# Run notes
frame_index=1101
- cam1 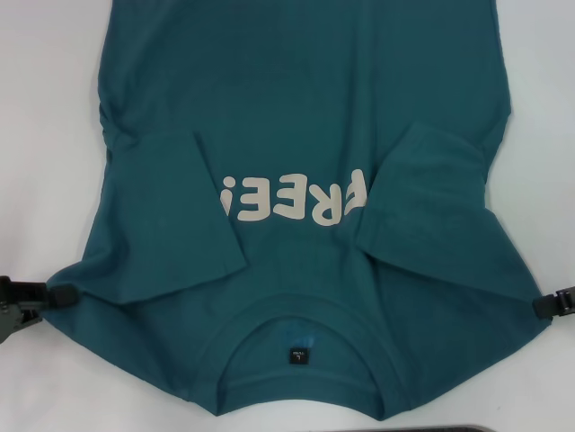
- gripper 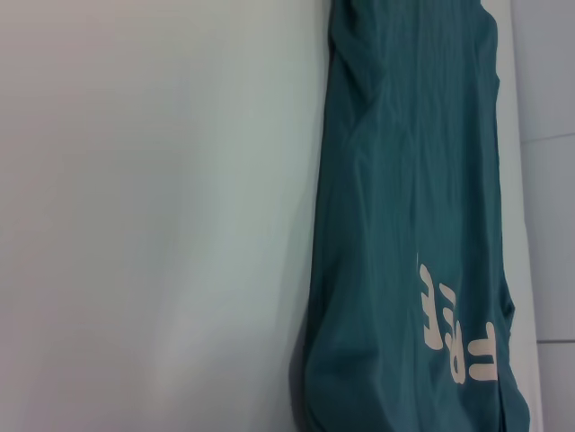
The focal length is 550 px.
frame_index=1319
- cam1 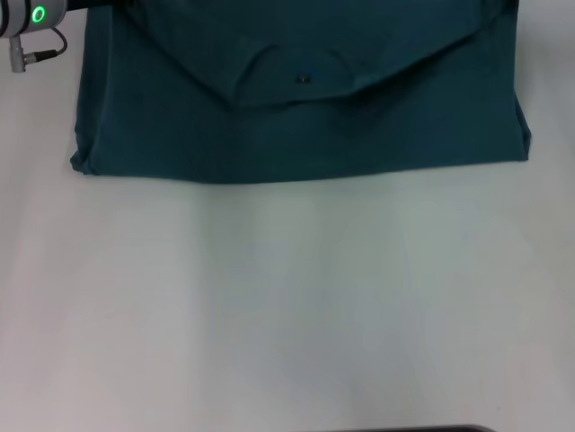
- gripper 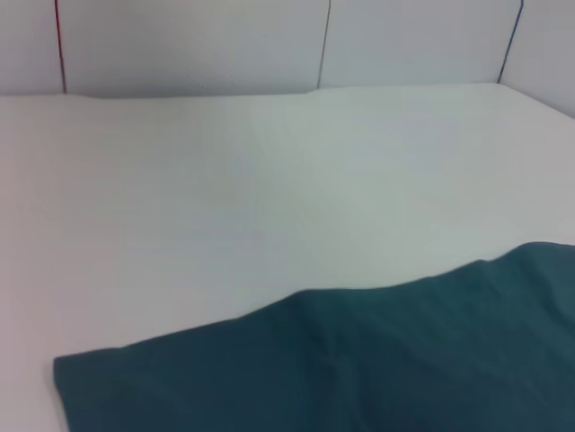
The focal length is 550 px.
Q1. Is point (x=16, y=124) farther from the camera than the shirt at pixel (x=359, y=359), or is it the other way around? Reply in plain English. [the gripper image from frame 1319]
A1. My answer is point (x=16, y=124).

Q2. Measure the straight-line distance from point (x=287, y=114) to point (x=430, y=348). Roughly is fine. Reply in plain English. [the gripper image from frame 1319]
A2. It's about 47cm.

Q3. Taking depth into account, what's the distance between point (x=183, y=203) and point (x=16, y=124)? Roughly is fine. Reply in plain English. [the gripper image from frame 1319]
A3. They're about 27cm apart.

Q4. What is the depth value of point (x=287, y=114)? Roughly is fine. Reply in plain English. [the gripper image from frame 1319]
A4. Around 79cm.

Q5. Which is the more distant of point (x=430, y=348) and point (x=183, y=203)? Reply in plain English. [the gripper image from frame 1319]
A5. The more distant is point (x=183, y=203).

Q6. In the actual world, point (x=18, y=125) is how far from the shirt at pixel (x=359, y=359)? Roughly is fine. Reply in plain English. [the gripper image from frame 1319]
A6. roughly 51cm

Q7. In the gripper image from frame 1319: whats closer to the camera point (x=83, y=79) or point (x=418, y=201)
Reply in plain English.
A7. Point (x=418, y=201), by the look of it.

